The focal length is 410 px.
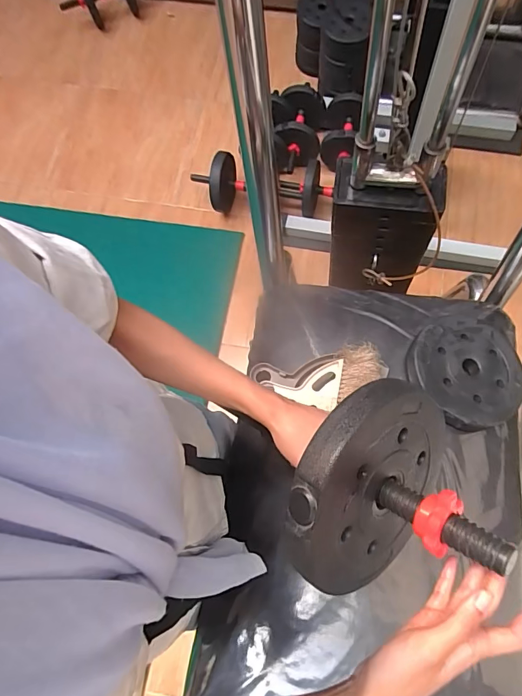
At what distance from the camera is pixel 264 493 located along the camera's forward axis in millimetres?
615

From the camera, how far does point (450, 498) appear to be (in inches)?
10.97

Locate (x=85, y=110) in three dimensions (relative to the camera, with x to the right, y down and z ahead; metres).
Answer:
(-0.631, -0.879, 1.698)

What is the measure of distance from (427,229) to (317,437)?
658 millimetres

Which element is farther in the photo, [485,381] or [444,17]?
[444,17]

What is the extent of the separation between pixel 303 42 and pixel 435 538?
5.842 feet

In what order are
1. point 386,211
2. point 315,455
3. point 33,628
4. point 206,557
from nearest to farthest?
point 33,628 < point 315,455 < point 206,557 < point 386,211

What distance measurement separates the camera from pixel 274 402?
39.2 centimetres

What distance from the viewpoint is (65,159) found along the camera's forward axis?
164.8 centimetres

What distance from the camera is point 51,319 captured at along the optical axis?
7.56 inches

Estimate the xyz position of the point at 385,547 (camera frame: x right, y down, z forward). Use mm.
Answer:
(117, 184, 352)

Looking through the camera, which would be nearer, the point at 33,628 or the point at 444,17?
the point at 33,628

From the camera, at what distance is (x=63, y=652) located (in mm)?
177

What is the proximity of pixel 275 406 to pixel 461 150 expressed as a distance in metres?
1.530

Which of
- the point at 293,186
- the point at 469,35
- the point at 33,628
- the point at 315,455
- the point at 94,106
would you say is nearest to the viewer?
the point at 33,628

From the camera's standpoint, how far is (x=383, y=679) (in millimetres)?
240

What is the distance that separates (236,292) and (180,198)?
398 mm

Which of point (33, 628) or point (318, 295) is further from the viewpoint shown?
point (318, 295)

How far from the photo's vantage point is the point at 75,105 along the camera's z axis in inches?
67.49

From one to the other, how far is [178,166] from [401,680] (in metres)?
1.610

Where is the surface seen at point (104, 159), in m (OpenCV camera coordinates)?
(-0.544, -0.673, 1.627)

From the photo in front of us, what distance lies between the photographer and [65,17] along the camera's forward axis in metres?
1.669

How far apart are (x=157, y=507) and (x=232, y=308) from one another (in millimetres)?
1181
